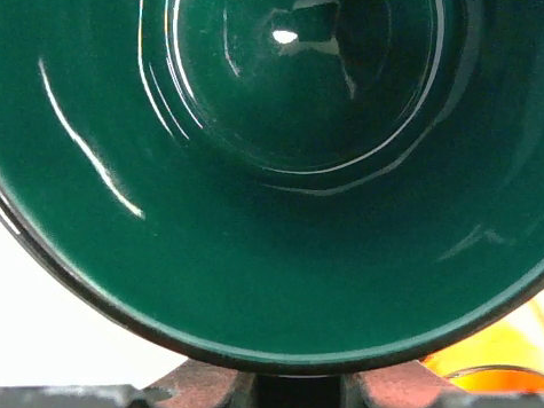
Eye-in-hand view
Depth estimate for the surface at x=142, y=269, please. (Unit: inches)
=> 3.6 in
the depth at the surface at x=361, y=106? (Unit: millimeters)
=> 141 mm
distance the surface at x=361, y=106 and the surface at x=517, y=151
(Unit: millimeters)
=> 51 mm
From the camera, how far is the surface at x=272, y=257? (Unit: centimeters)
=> 11.0 cm
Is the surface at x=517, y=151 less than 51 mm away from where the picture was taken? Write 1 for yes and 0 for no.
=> 0
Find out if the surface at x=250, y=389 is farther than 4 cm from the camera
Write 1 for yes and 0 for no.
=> 1
